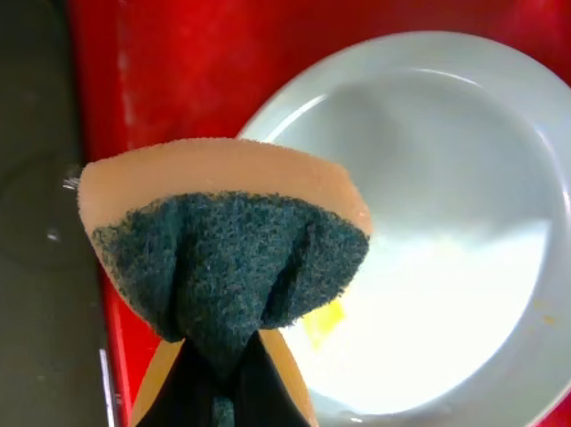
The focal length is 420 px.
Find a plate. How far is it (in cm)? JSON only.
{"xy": [452, 344], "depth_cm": 19.9}
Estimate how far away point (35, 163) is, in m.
0.16
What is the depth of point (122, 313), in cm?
16.8
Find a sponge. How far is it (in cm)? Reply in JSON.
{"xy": [228, 223], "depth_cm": 7.2}
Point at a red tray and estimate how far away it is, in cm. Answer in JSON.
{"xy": [196, 36], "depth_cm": 16.4}
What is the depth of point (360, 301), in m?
0.19
